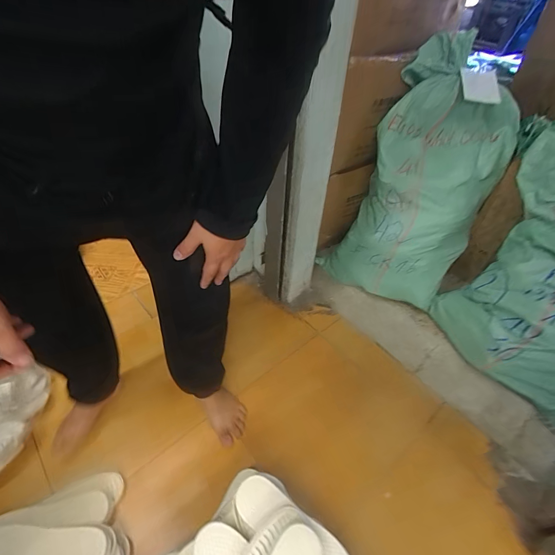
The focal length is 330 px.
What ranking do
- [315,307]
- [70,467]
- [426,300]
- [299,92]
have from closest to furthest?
[299,92]
[70,467]
[426,300]
[315,307]

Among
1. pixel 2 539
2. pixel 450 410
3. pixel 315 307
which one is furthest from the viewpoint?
pixel 315 307

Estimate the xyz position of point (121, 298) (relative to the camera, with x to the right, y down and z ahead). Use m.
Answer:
(-0.534, 0.073, 1.122)

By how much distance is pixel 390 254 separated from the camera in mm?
1023

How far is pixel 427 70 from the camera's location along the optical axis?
87.6cm

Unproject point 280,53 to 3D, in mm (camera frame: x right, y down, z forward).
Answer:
(3, -237, 347)

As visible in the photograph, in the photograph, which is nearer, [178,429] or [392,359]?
[178,429]

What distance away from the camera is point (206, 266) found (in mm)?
515

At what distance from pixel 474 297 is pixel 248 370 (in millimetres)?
738

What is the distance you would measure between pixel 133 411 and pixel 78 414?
154 millimetres

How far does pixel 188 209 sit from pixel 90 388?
22.70 inches

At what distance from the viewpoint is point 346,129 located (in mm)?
972

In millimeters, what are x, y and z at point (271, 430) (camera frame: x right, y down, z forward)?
(-15, 395, 849)

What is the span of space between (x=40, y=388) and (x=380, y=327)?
1023 millimetres

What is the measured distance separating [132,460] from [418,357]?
2.859ft

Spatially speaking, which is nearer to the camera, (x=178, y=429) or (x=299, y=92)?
(x=299, y=92)

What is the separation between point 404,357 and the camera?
3.472 feet

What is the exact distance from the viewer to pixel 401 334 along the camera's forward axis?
108.2 centimetres

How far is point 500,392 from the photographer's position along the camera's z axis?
1.01 meters

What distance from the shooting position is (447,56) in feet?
2.83

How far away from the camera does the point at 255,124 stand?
1.278ft

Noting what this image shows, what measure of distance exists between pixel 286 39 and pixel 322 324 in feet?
2.85

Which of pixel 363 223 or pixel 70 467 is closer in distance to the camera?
pixel 70 467
